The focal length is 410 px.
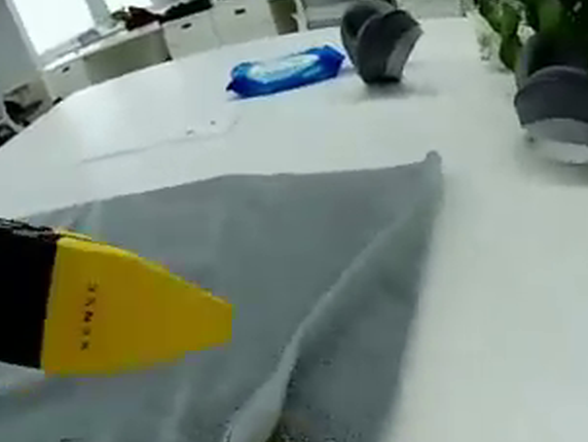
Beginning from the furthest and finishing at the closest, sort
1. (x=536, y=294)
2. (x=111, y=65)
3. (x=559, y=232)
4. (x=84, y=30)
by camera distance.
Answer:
(x=84, y=30)
(x=111, y=65)
(x=559, y=232)
(x=536, y=294)

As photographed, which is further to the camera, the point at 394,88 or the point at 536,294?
the point at 394,88

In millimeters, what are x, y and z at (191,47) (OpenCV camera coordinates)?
(-674, -1256, 2699)

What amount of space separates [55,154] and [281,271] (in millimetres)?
576

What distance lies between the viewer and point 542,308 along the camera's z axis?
0.204 m

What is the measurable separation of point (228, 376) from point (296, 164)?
0.230 metres

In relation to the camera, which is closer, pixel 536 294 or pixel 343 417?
pixel 343 417

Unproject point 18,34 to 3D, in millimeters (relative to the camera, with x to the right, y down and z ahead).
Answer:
(-3071, -2367, 3708)

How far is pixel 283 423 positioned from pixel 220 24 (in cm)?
283.1

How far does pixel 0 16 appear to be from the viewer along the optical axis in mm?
3432

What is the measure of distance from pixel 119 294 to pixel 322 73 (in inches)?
22.27

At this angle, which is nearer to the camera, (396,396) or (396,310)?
(396,396)

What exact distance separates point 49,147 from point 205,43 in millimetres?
2258

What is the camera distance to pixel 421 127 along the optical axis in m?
0.406

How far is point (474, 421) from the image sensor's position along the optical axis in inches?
6.39

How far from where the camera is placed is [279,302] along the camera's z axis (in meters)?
0.247

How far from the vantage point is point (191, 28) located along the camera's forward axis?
2621 mm

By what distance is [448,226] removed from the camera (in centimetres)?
27.5

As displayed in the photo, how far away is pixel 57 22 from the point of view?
4675 mm

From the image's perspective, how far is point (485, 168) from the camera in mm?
327

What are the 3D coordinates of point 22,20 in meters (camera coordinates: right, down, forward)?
(-3.358, -2.820, 4.094)

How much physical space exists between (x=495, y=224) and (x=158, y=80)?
82.3 cm

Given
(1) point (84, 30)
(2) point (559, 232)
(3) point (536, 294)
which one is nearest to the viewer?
(3) point (536, 294)
